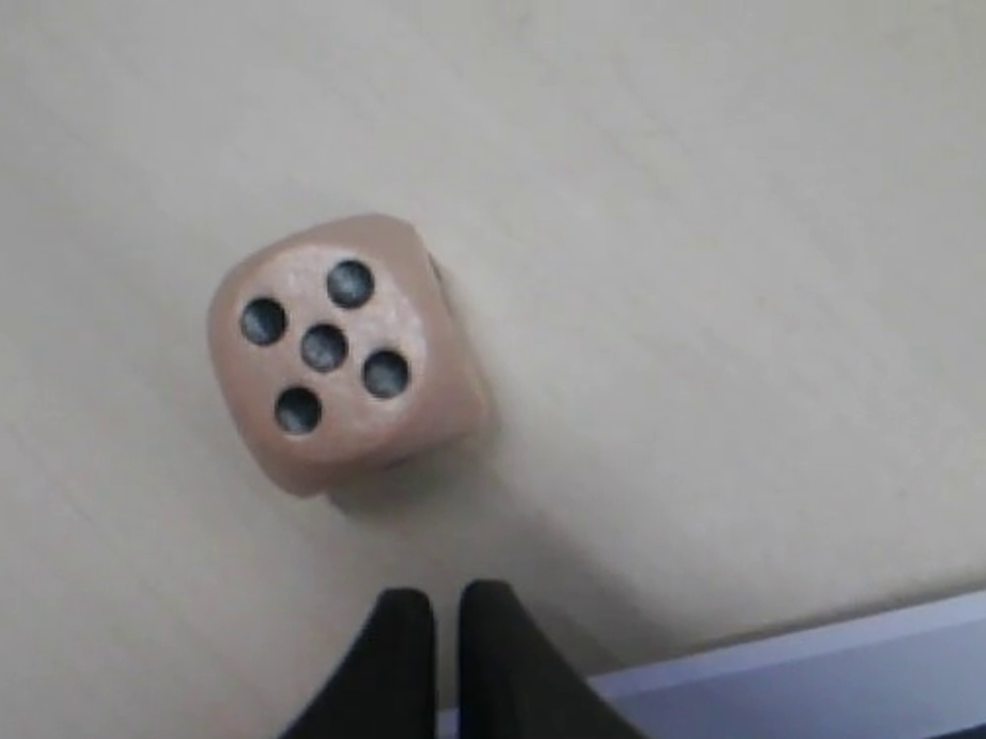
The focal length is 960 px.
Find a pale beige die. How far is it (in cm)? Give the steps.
Pixel: (396, 396)
Edges: (291, 235), (383, 465)
Span in pixels = √((383 - 291)² + (465 - 235)²) = 248 px
Actual span ≈ 3.0 cm
Depth = focal length × actual span / span in pixels = 960 × 3.0 / 248 = 11.6 cm
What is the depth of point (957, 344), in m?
0.13
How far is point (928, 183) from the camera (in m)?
0.13
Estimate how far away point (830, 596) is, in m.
0.13
